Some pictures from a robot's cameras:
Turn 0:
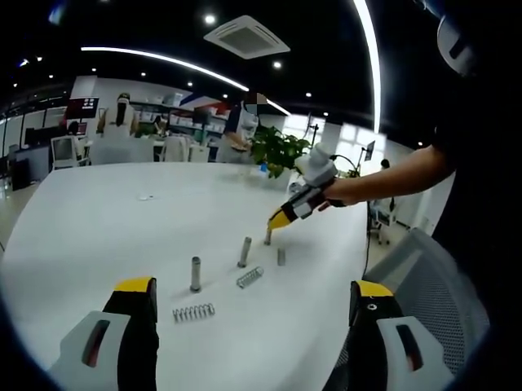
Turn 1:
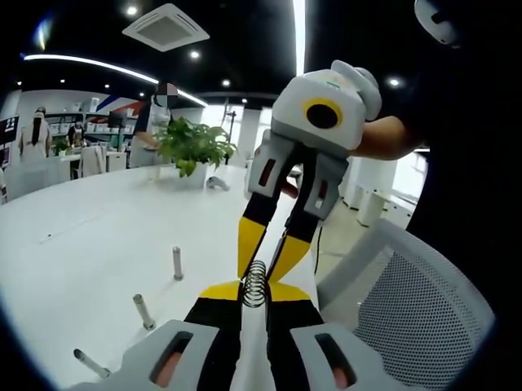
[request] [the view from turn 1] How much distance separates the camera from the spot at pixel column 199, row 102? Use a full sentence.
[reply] The spot at pixel column 199, row 102 sits 451.4 cm from the camera.
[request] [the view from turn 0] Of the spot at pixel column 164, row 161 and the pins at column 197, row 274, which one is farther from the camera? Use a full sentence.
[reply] Of the two, the pins at column 197, row 274 and the spot at pixel column 164, row 161, the farther is the spot at pixel column 164, row 161.
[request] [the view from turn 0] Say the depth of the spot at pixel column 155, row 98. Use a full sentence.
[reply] The spot at pixel column 155, row 98 has a depth from the camera of 359.2 cm.
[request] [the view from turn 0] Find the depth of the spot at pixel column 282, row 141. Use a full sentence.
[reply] By my estimate, the spot at pixel column 282, row 141 is 85.2 cm from the camera.
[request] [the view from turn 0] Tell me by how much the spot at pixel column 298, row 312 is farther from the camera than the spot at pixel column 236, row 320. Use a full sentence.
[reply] From the camera, the spot at pixel column 298, row 312 is more distant than the spot at pixel column 236, row 320 by 2.8 cm.
